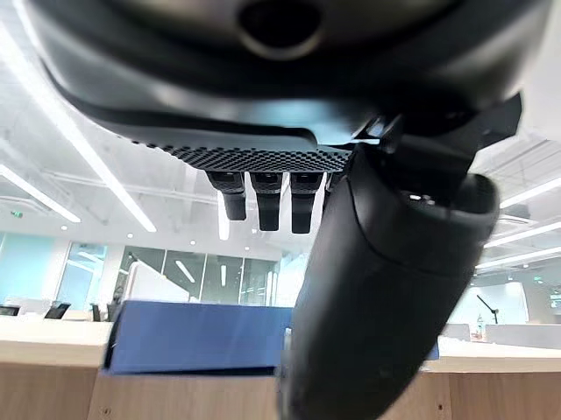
In this image, the depth of point column 474, row 179 is roughly 6.1 centimetres.
As the crow flies, point column 480, row 114 to point column 450, row 316 is 4.9 centimetres.
Measured from the camera, point column 269, row 140 is 6.7 centimetres away.
The distance of point column 474, row 179 from point column 298, row 105 is about 4.4 centimetres.
The estimated depth of point column 450, row 316 from the camera is 6.9 centimetres.
Point column 494, row 224 is at a depth of 6.3 centimetres.
From the lens, point column 422, row 200 is about 5.5 centimetres away.
